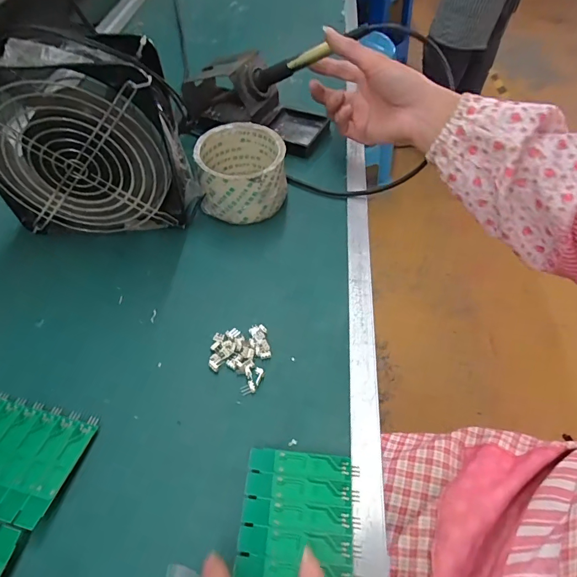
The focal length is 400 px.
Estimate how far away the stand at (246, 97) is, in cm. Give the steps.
Opposite edges: (181, 87), (328, 120)
True size ~ 17.4 cm
Size in pixels = sqrt((328 - 181)**2 + (120 - 87)**2) = 151 px
Distance from the camera = focal length * true size / size in pixels = 400 * 17.4 / 151 = 46.1 cm
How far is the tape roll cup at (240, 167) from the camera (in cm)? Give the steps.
Opposite edges: (240, 122), (240, 225)
True size ~ 9.9 cm
Size in pixels = 225 - 122 = 103 px
Distance from the camera = focal length * true size / size in pixels = 400 * 9.9 / 103 = 38.4 cm
